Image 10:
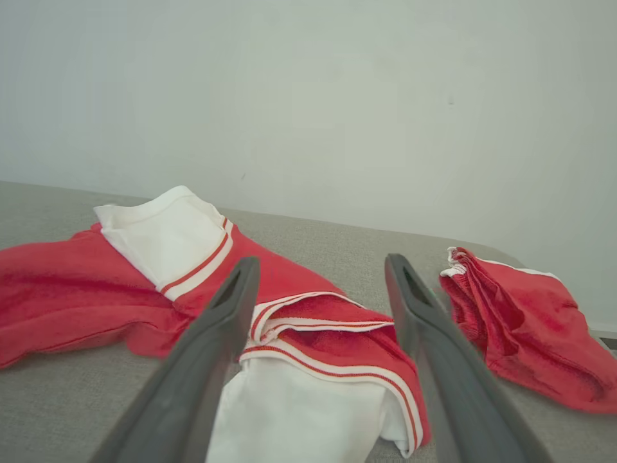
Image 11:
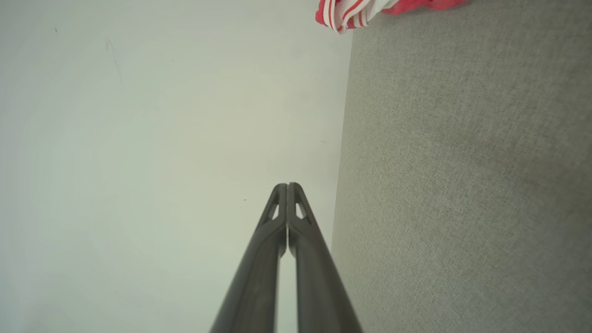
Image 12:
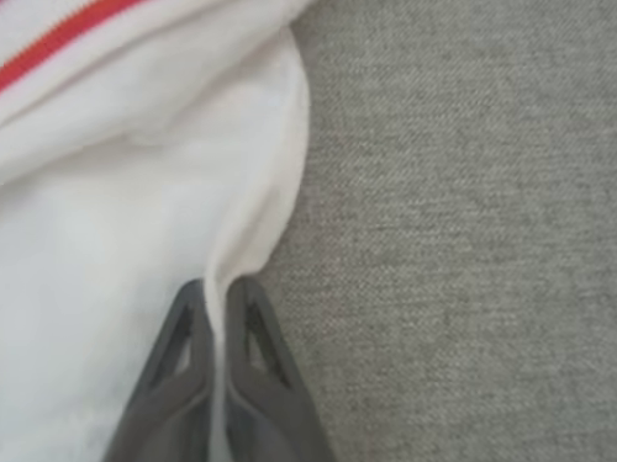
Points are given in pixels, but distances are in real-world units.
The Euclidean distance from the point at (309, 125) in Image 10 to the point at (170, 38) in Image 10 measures 0.278 m.
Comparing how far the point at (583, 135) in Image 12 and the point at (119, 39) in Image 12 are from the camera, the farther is the point at (583, 135) in Image 12.
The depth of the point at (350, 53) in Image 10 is 0.569 m.
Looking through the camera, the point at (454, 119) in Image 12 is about 0.128 m away.
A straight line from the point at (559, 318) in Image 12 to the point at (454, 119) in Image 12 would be 0.045 m long.
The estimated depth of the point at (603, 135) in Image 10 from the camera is 0.590 m.
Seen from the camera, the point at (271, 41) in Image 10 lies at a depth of 0.571 m.
